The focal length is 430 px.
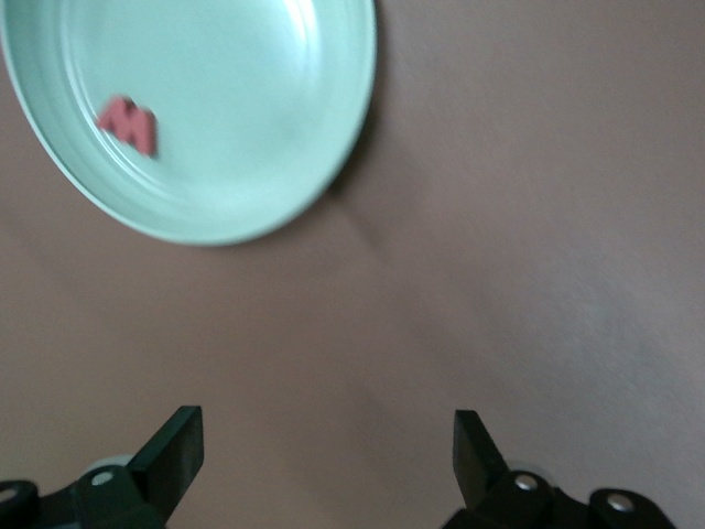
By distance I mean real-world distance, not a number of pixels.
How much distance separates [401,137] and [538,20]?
0.271ft

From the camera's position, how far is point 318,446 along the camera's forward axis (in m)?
0.30

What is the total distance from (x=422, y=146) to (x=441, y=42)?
5.0cm

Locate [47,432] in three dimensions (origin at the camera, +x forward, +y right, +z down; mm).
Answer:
(343, -250, 132)

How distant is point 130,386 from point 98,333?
0.148ft

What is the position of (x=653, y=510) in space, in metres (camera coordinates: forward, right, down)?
(0.095, 0.066, 0.054)

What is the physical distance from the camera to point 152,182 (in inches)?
9.94

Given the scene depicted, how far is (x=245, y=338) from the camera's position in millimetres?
283

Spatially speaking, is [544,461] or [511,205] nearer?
[511,205]

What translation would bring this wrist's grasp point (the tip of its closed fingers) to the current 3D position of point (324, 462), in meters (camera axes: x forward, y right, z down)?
(0.136, -0.012, 0.074)

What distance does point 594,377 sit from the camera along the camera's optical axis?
247mm

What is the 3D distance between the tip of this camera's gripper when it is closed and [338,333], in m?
0.11

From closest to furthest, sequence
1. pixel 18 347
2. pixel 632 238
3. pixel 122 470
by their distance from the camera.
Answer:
pixel 122 470 → pixel 632 238 → pixel 18 347

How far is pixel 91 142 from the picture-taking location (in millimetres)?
248

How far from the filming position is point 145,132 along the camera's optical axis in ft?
0.79

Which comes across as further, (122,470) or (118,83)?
(118,83)

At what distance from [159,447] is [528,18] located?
0.23 m

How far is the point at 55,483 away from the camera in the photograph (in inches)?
14.13

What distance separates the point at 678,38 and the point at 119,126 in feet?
0.94

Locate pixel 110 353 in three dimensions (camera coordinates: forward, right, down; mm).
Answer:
(307, -178, 61)

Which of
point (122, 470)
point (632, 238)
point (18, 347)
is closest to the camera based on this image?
point (122, 470)

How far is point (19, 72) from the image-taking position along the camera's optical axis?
0.750 feet

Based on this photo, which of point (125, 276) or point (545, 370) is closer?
point (545, 370)

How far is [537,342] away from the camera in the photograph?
0.811 feet

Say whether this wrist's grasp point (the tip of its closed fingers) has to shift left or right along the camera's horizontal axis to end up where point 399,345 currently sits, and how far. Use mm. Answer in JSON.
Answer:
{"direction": "right", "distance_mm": 37}

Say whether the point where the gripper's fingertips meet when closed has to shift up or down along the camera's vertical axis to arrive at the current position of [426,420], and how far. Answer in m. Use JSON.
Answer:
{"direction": "down", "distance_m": 0.036}

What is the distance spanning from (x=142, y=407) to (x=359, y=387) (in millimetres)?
168
